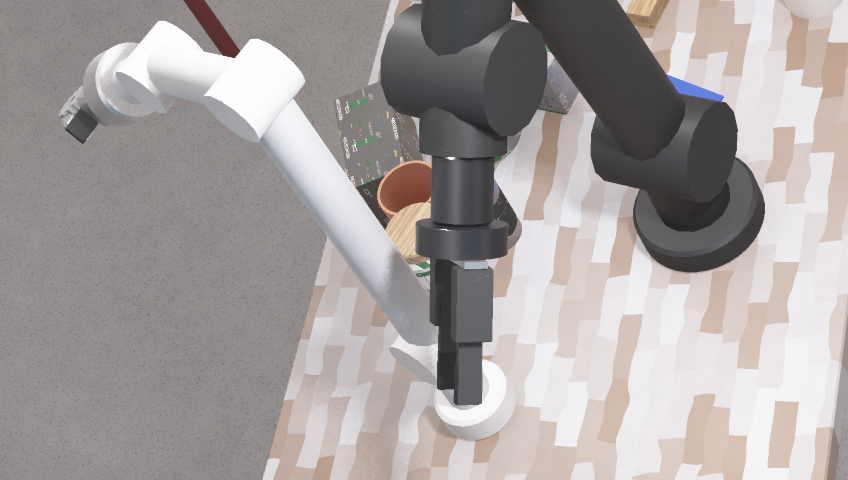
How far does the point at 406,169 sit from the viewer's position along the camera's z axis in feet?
7.72

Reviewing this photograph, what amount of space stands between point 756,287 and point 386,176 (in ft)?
1.30

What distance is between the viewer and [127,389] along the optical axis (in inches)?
138.95

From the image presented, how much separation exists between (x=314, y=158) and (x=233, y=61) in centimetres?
11.3

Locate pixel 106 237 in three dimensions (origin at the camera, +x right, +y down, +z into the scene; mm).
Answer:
(-512, -4, 3729)

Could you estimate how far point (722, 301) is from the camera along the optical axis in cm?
221.4

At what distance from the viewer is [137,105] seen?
2.14m

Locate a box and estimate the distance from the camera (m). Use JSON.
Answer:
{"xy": [374, 141], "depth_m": 2.390}

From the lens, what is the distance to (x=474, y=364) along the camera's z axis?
6.355 ft

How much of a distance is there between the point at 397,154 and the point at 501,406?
31.0cm

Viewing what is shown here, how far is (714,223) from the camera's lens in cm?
222.6

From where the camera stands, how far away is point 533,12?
1937mm

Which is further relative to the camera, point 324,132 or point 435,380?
point 324,132

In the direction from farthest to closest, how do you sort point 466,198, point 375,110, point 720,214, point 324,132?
point 324,132 > point 375,110 > point 720,214 > point 466,198

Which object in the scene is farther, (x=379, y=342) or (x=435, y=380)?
(x=379, y=342)

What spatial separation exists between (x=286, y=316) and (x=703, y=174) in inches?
56.61

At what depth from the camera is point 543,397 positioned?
223.0 centimetres

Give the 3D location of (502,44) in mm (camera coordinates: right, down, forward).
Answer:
(64, -159, 1875)
